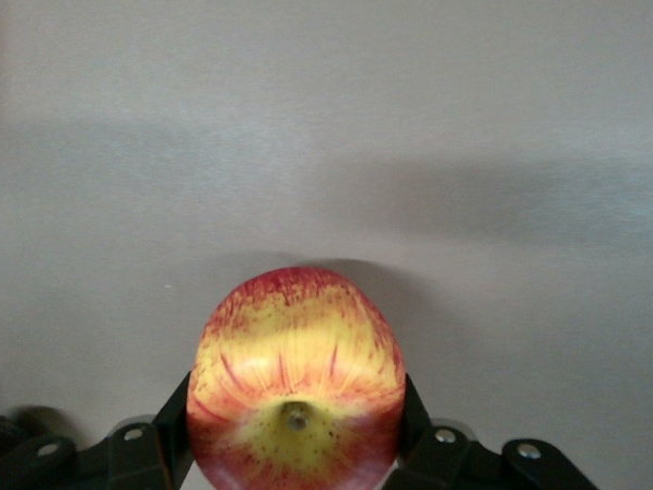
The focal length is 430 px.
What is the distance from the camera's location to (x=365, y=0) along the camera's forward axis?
160 millimetres

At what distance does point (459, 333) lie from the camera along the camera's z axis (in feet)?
0.58

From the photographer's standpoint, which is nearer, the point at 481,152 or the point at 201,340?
the point at 201,340

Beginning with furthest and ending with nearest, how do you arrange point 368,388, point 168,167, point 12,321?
1. point 12,321
2. point 168,167
3. point 368,388

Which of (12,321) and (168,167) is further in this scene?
(12,321)

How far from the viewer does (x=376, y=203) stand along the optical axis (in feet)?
0.57

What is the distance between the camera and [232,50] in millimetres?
169

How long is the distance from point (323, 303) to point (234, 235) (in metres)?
0.07

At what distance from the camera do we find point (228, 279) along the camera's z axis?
0.19 m

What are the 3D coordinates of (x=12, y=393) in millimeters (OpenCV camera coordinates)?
(-159, 75, 213)

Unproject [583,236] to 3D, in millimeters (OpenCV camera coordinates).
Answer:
(99, -3, 163)

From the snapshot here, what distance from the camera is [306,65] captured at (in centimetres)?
16.7

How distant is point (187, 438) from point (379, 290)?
3.56 inches

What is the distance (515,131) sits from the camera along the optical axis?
0.16 metres

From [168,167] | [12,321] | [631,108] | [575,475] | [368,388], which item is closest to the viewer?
[575,475]

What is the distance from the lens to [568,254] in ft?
0.54

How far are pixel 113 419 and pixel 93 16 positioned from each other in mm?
184

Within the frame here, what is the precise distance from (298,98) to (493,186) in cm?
8.5

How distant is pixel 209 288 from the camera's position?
18.9 centimetres

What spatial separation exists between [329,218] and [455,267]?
5.5 cm

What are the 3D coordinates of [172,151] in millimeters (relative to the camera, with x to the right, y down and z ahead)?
(-66, -40, 181)

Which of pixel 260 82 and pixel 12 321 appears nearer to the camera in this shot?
pixel 260 82

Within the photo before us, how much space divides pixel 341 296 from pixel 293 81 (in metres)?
0.09
